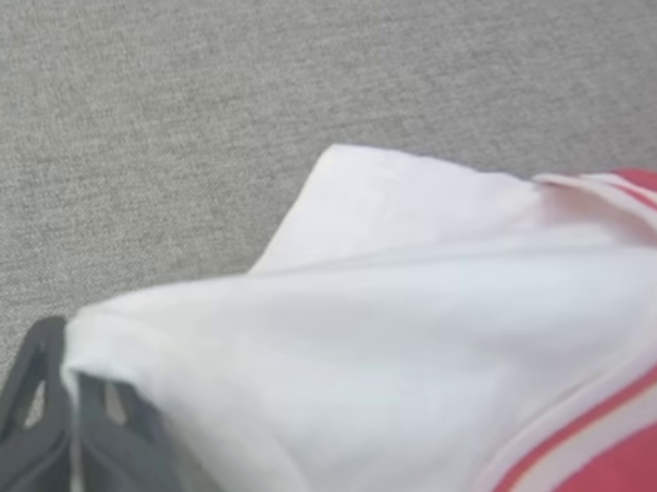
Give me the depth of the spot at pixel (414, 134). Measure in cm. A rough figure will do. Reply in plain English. Looks like 20 centimetres.
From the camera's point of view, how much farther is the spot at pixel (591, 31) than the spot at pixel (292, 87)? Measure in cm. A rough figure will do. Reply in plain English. 4 centimetres.
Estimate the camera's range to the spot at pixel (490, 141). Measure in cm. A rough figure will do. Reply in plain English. Somewhere near 20 centimetres.
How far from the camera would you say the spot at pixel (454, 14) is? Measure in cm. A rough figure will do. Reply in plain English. I'd say 23 centimetres.
